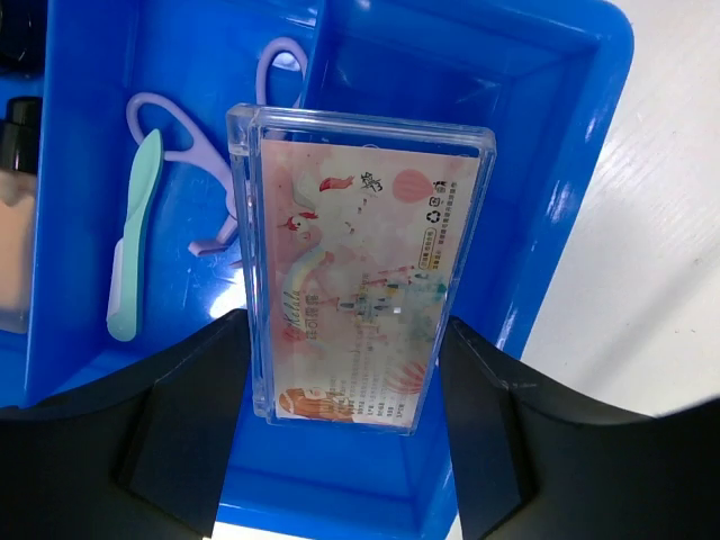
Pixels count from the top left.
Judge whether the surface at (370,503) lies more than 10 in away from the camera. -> no
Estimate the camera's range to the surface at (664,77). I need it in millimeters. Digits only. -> 204
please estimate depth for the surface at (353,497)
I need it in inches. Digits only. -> 6.8
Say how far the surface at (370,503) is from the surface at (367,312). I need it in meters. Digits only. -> 0.093
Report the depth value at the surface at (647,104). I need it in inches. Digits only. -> 8.2
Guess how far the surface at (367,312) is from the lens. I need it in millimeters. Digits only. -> 128
